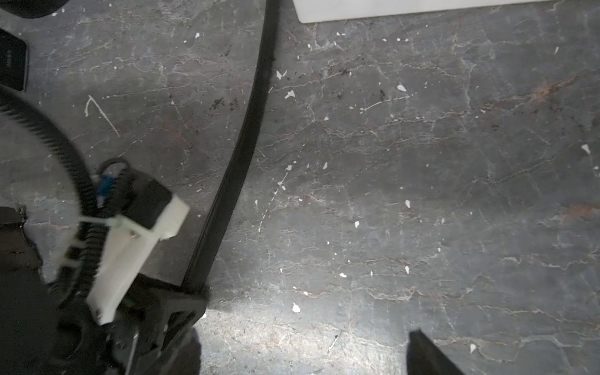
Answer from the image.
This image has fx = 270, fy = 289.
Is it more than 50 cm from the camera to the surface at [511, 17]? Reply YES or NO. NO.
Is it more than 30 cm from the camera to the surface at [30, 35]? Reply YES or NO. YES.
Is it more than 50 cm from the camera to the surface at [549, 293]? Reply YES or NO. NO.
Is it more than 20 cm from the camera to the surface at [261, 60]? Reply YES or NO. YES.
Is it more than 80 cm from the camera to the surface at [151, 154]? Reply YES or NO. NO.
